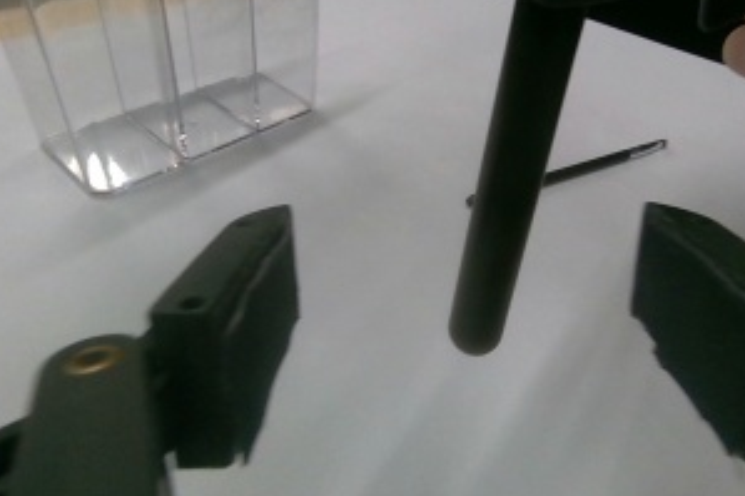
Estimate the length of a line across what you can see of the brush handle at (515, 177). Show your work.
Actual span ~ 1.1 cm
Endpoints: (481, 170), (542, 184)
Span in the image = sqrt((542 - 481)**2 + (184 - 170)**2) = 63 px
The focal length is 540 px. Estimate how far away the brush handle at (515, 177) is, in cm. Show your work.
Distance from the camera = focal length * actual span / span in the image = 540 * 1.1 / 63 = 9.4 cm
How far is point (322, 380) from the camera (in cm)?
17.9
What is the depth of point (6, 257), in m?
0.20
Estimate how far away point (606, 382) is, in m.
0.19
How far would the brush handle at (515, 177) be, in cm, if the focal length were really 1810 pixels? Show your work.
Distance from the camera = focal length * actual span / span in the image = 1810 * 1.1 / 63 = 31.6 cm
